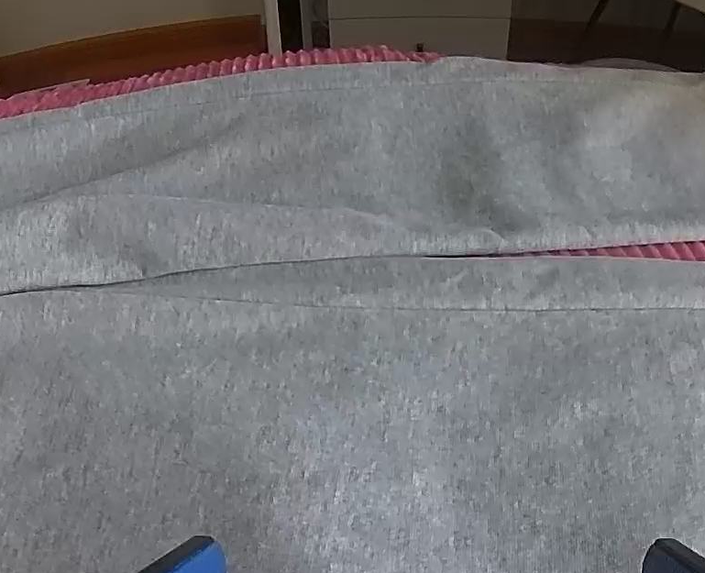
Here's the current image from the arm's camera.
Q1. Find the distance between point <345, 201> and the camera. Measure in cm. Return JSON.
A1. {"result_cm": 48.5}

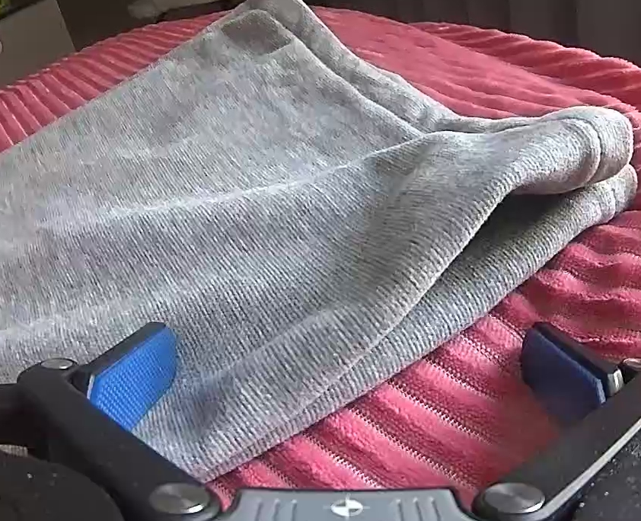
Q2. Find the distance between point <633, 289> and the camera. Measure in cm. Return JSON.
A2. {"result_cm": 14.7}

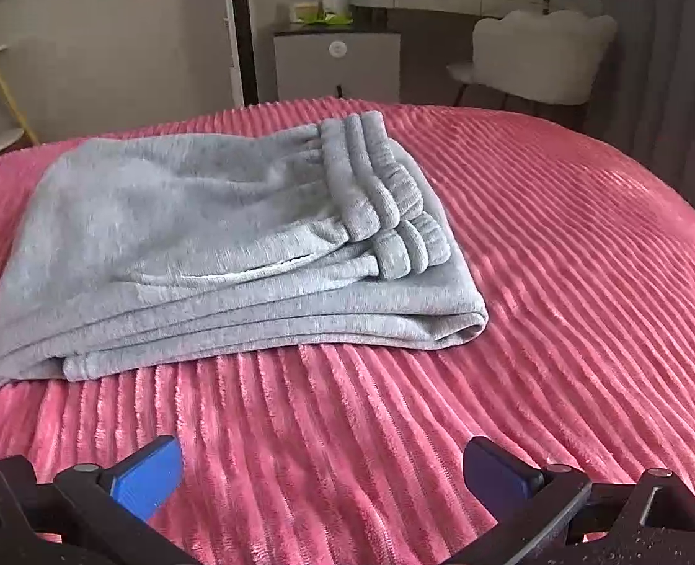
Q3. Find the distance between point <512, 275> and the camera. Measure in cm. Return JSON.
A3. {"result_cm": 33.0}

